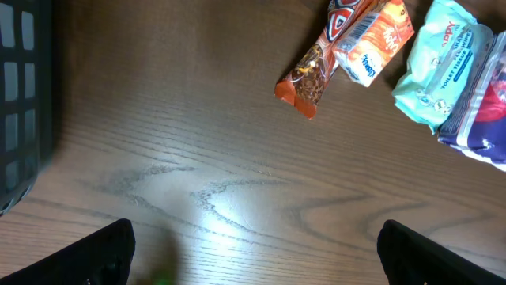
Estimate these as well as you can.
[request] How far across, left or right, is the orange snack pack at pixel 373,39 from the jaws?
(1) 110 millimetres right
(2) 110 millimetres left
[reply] (1)
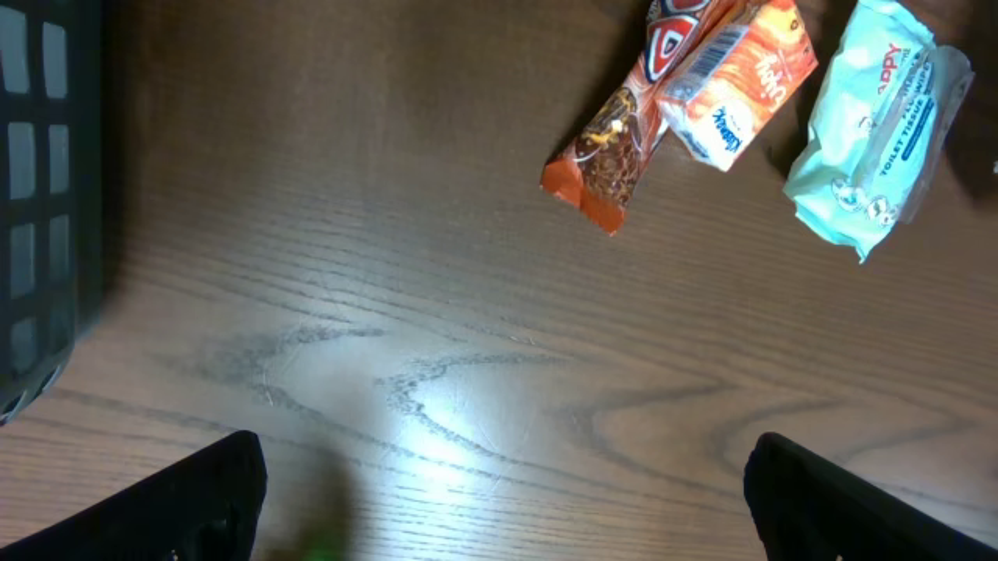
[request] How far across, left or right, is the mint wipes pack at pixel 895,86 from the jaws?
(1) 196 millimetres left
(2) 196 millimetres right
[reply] (2)
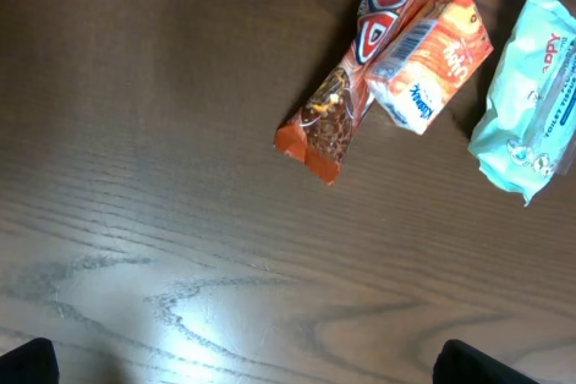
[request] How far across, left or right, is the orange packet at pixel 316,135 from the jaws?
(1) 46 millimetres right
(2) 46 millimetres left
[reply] (1)
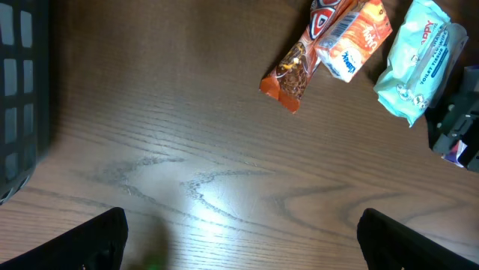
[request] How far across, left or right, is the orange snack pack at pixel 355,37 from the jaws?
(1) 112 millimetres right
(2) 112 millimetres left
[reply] (1)
